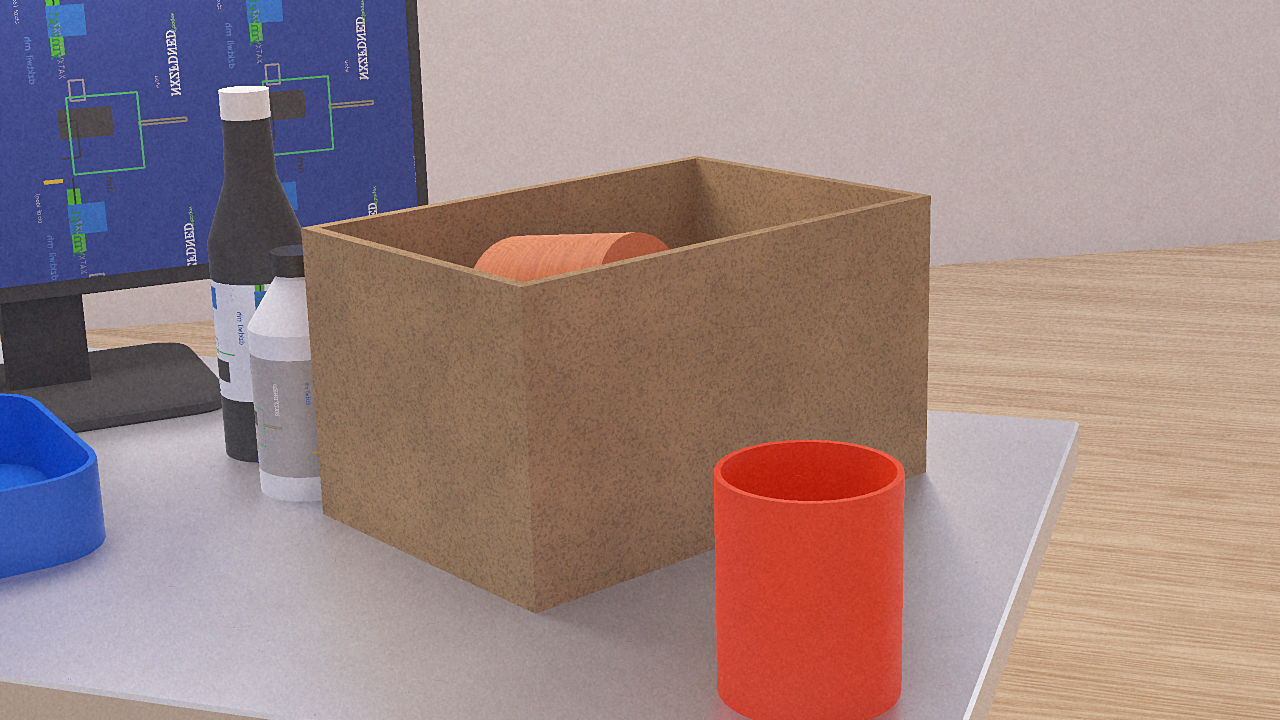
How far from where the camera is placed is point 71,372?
134.2 cm

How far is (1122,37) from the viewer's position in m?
4.231

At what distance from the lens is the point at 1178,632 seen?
2.373m

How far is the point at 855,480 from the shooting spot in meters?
0.877

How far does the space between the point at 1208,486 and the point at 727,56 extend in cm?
160.2

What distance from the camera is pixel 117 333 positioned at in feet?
12.790

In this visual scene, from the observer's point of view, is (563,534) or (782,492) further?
(563,534)

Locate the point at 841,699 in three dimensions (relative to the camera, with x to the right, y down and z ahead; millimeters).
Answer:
(88, 148, 830)

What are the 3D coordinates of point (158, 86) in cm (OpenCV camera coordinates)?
(-33.2, -18.9, 131.0)

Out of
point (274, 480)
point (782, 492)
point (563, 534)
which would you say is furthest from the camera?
point (274, 480)

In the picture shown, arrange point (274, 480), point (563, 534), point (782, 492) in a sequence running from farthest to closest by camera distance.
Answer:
point (274, 480), point (563, 534), point (782, 492)

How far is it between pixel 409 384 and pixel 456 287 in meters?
0.078

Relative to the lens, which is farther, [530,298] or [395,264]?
[395,264]

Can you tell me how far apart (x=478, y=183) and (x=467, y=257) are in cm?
291.8

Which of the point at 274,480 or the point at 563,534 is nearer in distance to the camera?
the point at 563,534

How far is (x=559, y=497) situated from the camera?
0.955 metres

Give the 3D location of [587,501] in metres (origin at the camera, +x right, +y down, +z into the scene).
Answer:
(-0.027, 0.072, 0.968)

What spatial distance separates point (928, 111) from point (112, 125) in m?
3.073

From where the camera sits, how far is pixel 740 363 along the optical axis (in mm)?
1023

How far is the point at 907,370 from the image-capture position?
1117mm

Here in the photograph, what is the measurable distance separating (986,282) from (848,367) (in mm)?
3110

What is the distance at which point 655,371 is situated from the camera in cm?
98.2

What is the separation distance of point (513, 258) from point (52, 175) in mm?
405
